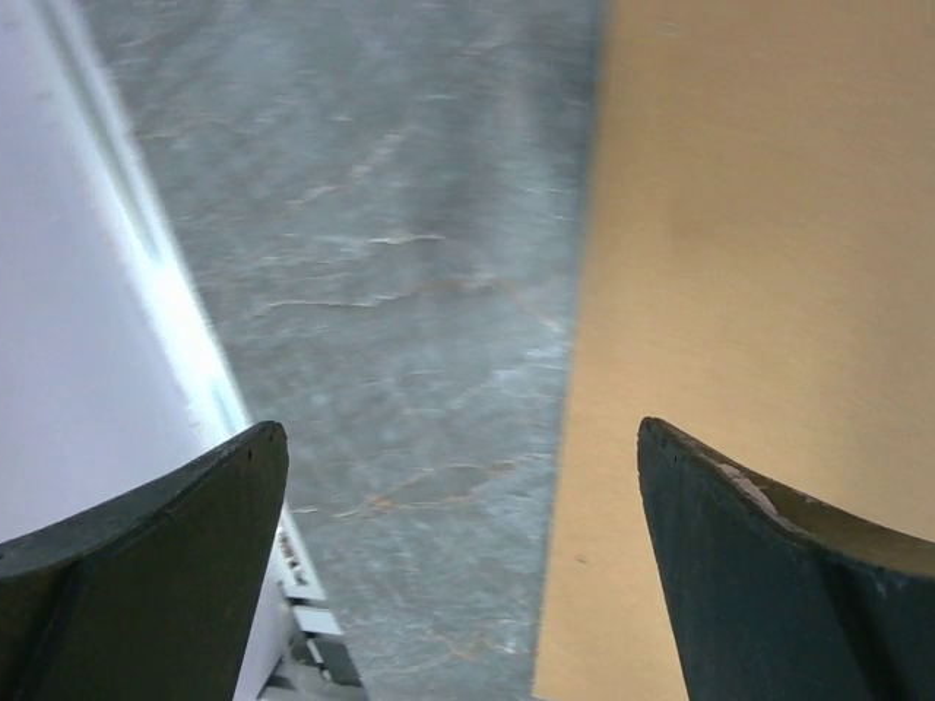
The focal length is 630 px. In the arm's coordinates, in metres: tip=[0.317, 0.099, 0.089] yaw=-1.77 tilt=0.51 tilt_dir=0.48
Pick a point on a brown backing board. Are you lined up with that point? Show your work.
Brown backing board: pixel (829, 276)
Going straight down, the gripper lands at: (535, 305)
Error right in the picture ≈ 0.085 m
Error up in the picture ≈ 0.019 m
Picture right, in the arm's axes = (cos(yaw), sin(yaw)) = (cos(-1.77), sin(-1.77)) = (-0.198, -0.980)
Picture up, in the arm's axes = (-sin(yaw), cos(yaw)) = (0.980, -0.198)
Move = error right · picture right + error up · picture up = 0.085 · (-0.198, -0.980) + 0.019 · (0.980, -0.198) = (0.002, -0.087) m
New position = tip + move = (0.317, 0.099) + (0.002, -0.087) = (0.319, 0.012) m
Length of the move = √(0.002² + (-0.087)²) = 0.087 m
Lined up (within 0.02 m)? 0.087 ≥ 0.02, so no
